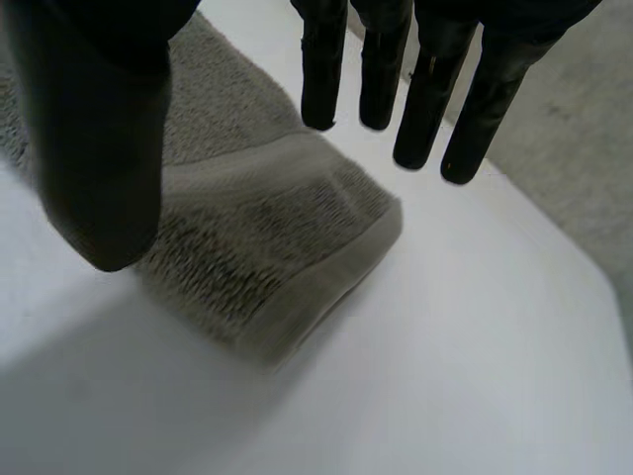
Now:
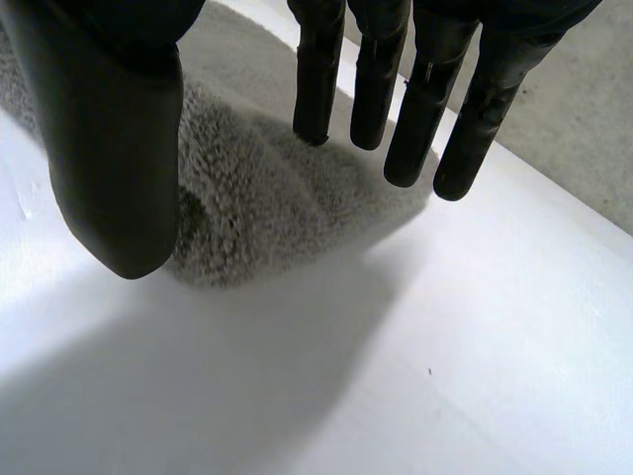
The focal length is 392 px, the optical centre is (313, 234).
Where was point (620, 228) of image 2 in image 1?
[506, 177]
